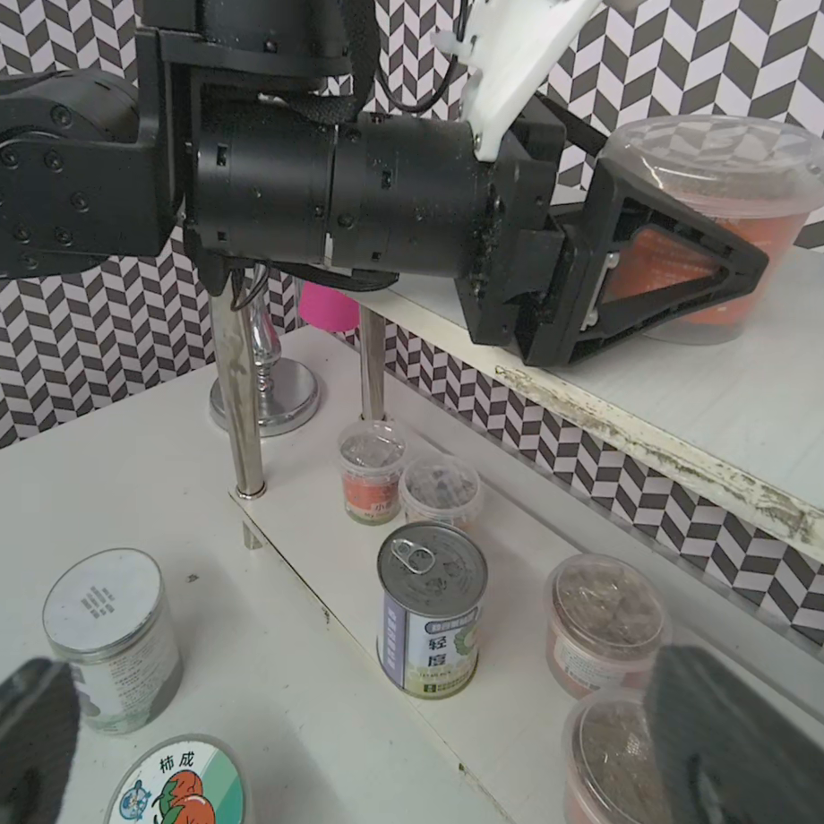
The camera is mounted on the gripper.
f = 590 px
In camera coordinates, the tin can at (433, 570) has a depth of 40 centimeters.
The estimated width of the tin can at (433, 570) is 6 centimeters.
